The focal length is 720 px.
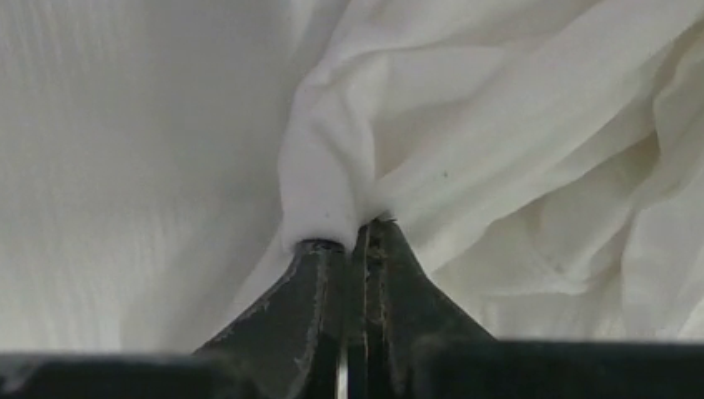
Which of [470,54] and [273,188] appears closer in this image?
[470,54]

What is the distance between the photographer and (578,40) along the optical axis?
0.429 feet

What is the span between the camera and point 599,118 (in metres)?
0.14

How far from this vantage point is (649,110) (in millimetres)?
142

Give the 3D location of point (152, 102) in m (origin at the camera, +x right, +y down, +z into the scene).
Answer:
(-0.037, -0.018, 0.133)

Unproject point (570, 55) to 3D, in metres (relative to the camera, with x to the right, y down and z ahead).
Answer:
(0.041, -0.027, 0.131)

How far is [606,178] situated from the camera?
0.15 meters

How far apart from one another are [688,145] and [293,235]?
0.273 feet

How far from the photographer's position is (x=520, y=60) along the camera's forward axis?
13.3 cm

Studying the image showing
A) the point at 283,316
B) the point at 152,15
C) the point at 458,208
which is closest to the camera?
the point at 283,316

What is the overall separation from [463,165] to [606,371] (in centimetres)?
10.5

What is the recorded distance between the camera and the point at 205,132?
14.1 centimetres

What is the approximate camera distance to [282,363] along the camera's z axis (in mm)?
77

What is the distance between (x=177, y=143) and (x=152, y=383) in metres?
0.11

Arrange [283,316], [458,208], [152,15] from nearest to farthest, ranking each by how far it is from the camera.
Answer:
[283,316], [152,15], [458,208]

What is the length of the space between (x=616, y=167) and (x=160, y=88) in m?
0.10

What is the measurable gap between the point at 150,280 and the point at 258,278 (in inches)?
0.92

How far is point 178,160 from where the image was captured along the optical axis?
142mm

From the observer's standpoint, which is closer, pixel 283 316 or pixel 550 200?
pixel 283 316

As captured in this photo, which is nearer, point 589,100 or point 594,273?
point 589,100

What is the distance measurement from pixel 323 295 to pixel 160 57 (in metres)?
0.06

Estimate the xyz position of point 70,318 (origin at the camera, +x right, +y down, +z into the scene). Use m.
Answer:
(-0.058, 0.024, 0.153)

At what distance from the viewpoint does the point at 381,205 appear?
5.43 inches
